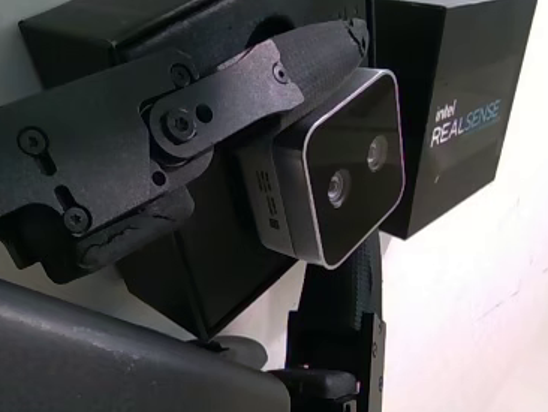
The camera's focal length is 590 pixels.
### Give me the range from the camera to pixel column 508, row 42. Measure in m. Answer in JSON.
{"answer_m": 0.264}

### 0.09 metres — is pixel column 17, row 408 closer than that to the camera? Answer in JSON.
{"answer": true}

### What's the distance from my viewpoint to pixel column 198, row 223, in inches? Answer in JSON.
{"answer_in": 5.6}

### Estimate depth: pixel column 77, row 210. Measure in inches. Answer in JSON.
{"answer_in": 3.2}

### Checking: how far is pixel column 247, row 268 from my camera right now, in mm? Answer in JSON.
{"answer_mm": 160}

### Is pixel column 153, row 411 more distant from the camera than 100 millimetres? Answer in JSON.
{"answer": false}

